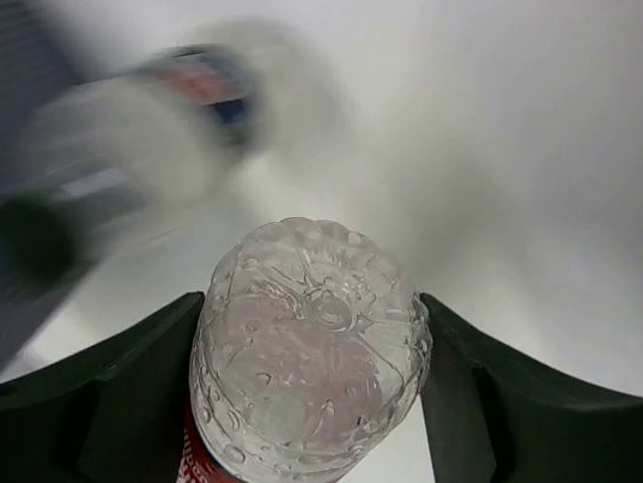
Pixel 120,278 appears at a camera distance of 38.3 centimeters.
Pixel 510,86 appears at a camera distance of 19.6 centimeters.
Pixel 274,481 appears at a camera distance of 11.4 centimeters.
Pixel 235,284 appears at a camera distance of 11.6 centimeters.
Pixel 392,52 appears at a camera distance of 20.3 centimeters.
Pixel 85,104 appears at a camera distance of 15.2 centimeters.
